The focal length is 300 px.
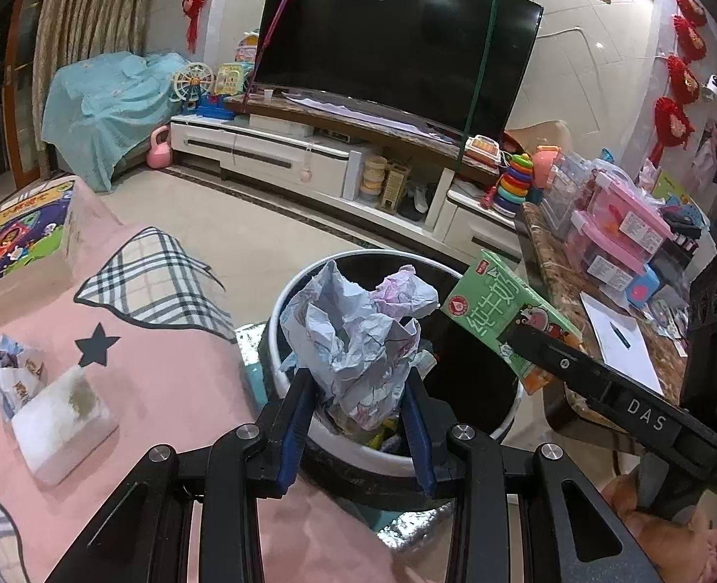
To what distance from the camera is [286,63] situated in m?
1.071

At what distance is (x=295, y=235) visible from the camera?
46.36 inches

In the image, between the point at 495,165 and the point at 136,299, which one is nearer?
the point at 136,299

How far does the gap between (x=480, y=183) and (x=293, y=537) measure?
45.65 inches

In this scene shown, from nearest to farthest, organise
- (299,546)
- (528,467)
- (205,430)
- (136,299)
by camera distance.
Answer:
(528,467)
(299,546)
(205,430)
(136,299)

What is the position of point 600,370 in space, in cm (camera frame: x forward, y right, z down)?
(10.0, 10.8, 3.4)

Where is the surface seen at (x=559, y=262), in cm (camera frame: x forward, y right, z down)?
(50.4, 39.9, -5.9)

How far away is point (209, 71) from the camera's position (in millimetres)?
1225

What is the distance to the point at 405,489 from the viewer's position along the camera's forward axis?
0.155 meters

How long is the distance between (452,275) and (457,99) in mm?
1023

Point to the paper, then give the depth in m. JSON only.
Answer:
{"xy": [359, 335], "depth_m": 0.109}

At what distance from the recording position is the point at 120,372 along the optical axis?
0.165m

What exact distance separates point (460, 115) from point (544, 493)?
4.080 feet

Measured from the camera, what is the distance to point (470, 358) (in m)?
0.273

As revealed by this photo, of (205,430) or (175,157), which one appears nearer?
(205,430)

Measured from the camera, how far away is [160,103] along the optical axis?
3.820 feet

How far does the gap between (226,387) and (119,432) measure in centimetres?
8.7

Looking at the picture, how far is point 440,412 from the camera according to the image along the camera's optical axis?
0.087 m
